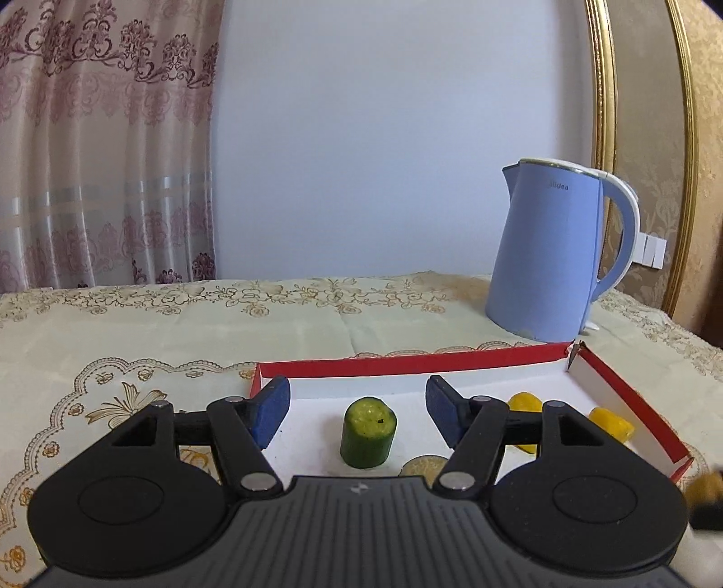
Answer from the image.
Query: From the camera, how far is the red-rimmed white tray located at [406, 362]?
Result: Around 11.0in.
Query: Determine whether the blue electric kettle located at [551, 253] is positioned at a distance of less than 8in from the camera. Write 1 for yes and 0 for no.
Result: 0
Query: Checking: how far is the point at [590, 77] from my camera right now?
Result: It's about 24.7in away.
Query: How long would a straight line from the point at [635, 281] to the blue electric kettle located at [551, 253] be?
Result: About 27.4in, straight-line.
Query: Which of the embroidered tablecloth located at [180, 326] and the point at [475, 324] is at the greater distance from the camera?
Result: The point at [475, 324], it's more distant.
